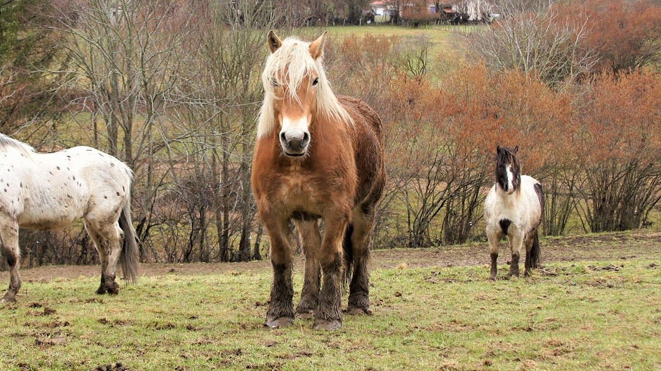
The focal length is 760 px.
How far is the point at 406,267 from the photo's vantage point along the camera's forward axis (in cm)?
1530

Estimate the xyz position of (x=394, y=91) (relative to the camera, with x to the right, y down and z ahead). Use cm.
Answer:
(257, -381, 3086)

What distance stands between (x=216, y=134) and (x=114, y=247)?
43.6 feet

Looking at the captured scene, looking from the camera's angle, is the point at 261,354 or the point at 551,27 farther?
the point at 551,27

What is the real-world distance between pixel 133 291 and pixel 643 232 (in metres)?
20.5

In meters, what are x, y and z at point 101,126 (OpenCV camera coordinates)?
(-8.69, -2.25, 28.07)

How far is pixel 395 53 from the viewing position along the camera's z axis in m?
47.0

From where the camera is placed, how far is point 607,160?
3244 cm

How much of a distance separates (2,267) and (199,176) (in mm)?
7884

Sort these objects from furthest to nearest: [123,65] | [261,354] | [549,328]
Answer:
[123,65]
[549,328]
[261,354]

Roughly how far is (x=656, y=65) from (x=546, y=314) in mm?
44173

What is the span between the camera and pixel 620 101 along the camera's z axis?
107 feet

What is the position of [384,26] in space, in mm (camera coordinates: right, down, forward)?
(4424, -13019, 61883)

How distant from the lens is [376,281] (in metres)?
12.1

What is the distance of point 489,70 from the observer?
37922mm

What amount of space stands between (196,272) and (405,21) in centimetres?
5029

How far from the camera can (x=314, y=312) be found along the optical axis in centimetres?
763

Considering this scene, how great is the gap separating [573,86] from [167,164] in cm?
2032

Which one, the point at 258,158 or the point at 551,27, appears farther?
the point at 551,27

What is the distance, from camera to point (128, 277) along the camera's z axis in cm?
1105

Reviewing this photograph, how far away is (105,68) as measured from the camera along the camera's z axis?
24.6m

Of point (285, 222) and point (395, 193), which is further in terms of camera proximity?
point (395, 193)

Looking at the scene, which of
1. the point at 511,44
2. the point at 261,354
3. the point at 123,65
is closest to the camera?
the point at 261,354
